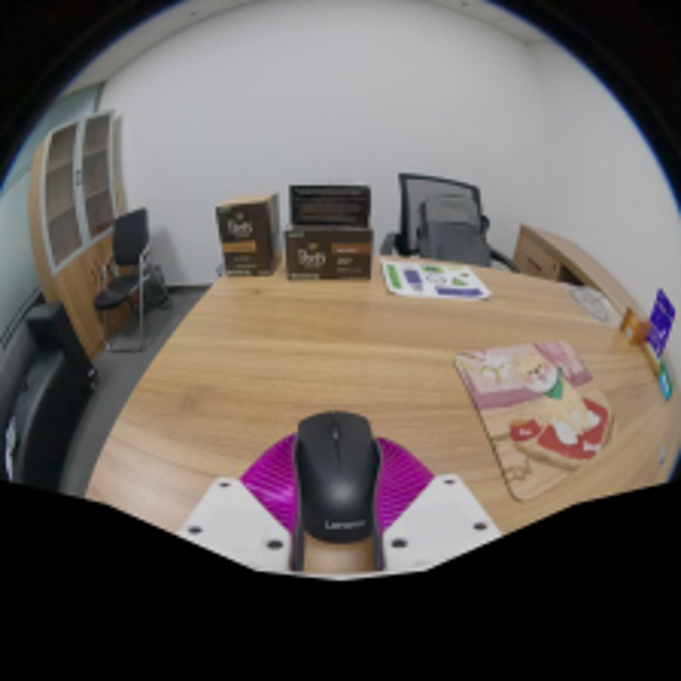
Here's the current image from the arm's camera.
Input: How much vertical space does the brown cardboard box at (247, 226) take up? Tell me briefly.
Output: I'd say 14.2 cm.
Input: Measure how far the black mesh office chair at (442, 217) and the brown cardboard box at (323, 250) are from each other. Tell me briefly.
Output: It comes to 82.8 cm.
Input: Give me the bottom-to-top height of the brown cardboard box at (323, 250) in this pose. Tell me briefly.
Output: I'd say 8.4 cm.
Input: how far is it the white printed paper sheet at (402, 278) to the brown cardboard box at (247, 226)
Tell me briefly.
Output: About 29.4 cm, straight-line.
